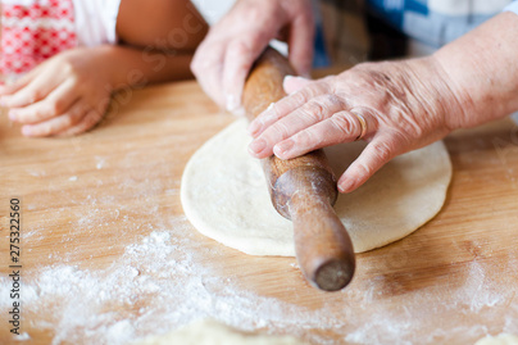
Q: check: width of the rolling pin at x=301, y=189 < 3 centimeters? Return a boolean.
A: False
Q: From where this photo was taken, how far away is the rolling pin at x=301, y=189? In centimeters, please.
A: ~68.5 centimeters.
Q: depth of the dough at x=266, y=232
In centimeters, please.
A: ~74.4 centimeters.
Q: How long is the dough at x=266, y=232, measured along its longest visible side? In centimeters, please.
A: ~25.8 centimeters.
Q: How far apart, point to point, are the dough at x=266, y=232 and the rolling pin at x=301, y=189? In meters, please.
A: ~0.082 meters.
